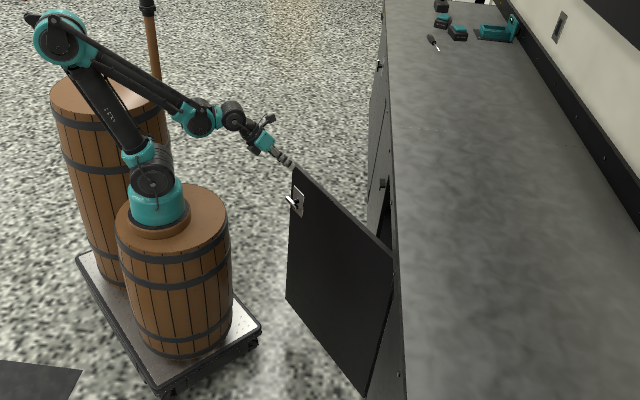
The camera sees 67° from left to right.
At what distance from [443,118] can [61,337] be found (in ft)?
5.986

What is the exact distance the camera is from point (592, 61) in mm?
1857

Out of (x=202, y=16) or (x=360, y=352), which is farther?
(x=202, y=16)

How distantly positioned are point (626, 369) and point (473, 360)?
337mm

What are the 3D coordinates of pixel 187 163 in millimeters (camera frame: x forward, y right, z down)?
(3127, -849, -234)

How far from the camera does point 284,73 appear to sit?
4289mm

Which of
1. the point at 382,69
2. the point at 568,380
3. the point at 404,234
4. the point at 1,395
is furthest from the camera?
the point at 382,69

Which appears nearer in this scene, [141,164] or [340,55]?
[141,164]

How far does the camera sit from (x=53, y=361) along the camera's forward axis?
1987mm

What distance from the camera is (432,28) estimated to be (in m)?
2.676

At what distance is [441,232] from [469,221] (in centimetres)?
10.8

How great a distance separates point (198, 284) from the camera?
5.309ft

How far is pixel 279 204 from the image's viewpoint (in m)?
2.883

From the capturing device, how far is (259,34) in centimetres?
495.8

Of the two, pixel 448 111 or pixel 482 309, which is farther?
pixel 448 111

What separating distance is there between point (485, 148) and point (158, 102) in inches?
43.50

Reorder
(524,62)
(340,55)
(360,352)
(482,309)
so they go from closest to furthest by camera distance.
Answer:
(482,309) → (360,352) → (524,62) → (340,55)

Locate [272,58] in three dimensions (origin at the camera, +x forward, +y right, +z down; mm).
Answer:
(4519, -440, -1311)

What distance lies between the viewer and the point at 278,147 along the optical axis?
335.9 cm

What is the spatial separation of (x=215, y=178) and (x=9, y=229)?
1122 millimetres

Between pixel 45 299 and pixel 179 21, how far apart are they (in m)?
3.660

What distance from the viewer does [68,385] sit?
6.261ft

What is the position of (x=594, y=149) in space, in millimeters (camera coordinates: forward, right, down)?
(1730, 973, -179)
